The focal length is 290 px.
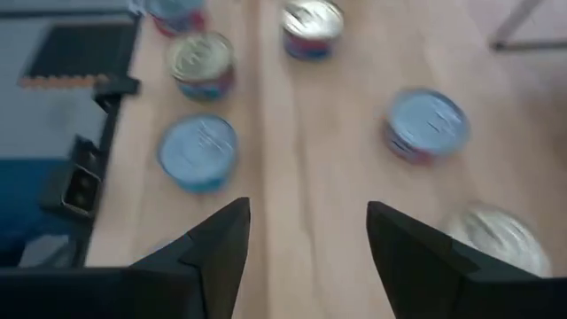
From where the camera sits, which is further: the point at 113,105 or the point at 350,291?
the point at 113,105

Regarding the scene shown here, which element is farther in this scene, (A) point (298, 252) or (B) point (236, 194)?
(B) point (236, 194)

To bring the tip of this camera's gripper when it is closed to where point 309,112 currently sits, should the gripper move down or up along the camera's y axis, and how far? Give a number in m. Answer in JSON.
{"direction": "up", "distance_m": 0.079}

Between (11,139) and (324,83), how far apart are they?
5.271 ft

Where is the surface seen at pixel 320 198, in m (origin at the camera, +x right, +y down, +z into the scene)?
(0.039, 0.041, 0.312)

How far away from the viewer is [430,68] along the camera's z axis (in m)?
0.395

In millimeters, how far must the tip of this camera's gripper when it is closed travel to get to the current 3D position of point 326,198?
207

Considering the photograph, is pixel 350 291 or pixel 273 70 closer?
pixel 350 291

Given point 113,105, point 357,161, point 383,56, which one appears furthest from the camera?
point 383,56

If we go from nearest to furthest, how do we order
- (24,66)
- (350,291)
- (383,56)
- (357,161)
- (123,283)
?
(123,283)
(350,291)
(357,161)
(383,56)
(24,66)

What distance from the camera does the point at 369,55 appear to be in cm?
40.6

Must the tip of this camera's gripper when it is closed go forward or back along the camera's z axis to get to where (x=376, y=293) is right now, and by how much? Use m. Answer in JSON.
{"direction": "forward", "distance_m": 0.160}

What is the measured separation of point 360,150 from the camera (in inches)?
13.33

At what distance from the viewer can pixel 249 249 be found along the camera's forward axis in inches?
11.36

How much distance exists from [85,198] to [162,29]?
27.1 centimetres

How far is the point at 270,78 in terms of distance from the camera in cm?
38.9

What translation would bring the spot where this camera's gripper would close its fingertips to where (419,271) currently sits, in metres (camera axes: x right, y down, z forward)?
(0.024, 0.010, -0.037)

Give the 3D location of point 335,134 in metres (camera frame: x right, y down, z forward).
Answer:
(0.061, -0.032, 0.348)

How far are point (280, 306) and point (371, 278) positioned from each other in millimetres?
91

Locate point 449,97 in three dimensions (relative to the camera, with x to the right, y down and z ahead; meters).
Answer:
(0.216, -0.084, 0.373)

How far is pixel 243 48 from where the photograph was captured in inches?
16.33

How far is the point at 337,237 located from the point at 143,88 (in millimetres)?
315

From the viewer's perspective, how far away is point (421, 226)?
83mm

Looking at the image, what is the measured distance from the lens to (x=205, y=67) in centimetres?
34.1

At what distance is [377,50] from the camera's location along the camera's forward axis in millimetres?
410

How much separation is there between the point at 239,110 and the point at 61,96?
1526 mm

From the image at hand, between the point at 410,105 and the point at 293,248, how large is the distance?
208 mm
